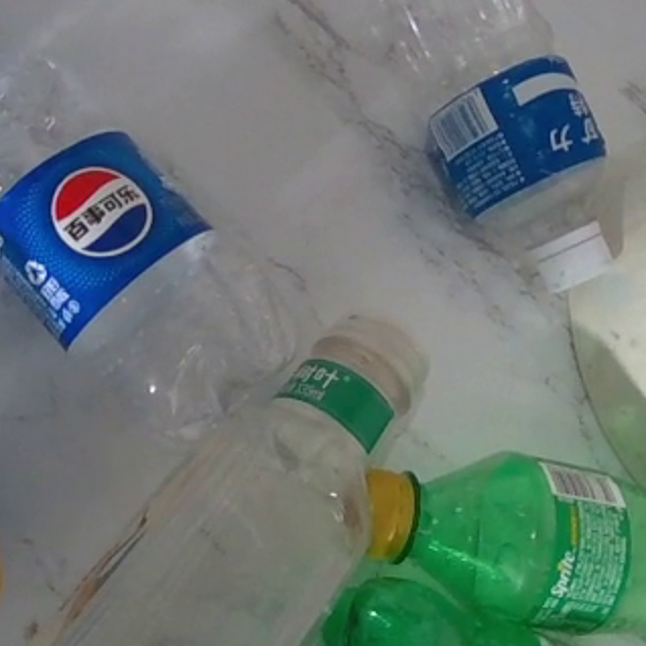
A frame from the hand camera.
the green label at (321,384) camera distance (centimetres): 26.3
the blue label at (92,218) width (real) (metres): 0.052
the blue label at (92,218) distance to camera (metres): 0.219
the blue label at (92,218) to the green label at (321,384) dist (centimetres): 9.0
